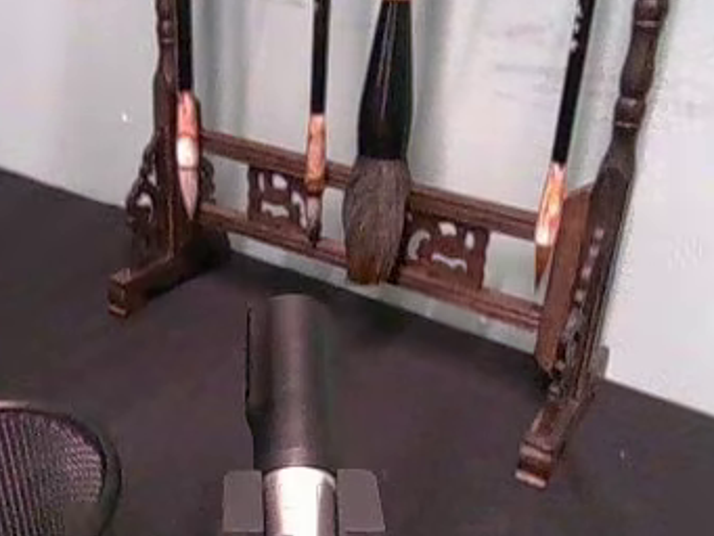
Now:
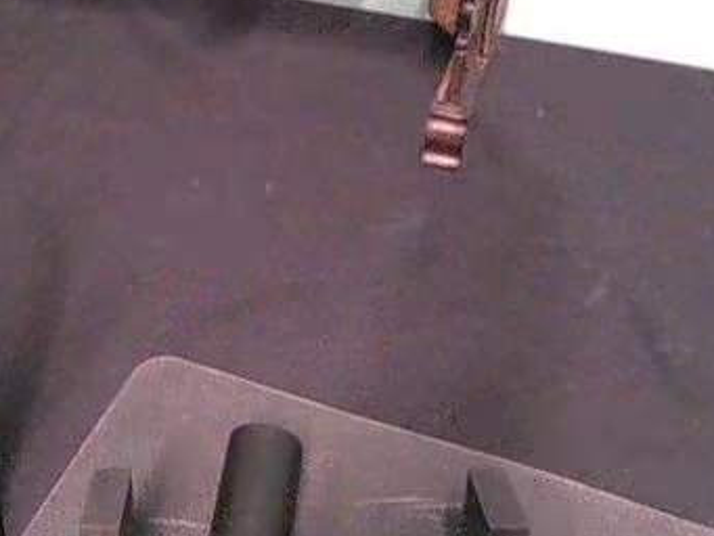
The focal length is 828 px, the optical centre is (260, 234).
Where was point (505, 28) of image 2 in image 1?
[603, 374]
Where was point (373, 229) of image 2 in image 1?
[464, 525]
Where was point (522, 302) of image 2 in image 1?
out of view
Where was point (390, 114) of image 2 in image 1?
[494, 431]
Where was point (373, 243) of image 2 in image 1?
out of view
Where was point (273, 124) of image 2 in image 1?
[398, 423]
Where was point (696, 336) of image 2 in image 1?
out of view
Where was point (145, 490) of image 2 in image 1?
out of view
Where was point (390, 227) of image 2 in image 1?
[478, 526]
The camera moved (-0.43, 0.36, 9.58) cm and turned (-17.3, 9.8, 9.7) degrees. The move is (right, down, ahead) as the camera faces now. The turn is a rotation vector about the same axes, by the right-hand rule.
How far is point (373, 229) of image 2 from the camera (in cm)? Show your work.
In image 1: (464, 525)
Lens distortion: small
With the camera's turn undone = (464, 525) rotated by (17.3, -9.8, -9.7) degrees = (334, 237)
Disparity in x = 334 - 373 = -39 px
Pixels from centre = 334 - 260 = 74 px
Depth = (focal length * move right - pixels from centre * move ahead) / disparity = (828 * (-0.43) - 74 * 9.58) / (-39) = (-356.04 - 708.92) / (-39) = -1064.96 / (-39) = 27.3 cm
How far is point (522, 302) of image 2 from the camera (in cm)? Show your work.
In image 1: out of view, so can't triangulate
Depth ~ 25.0 cm
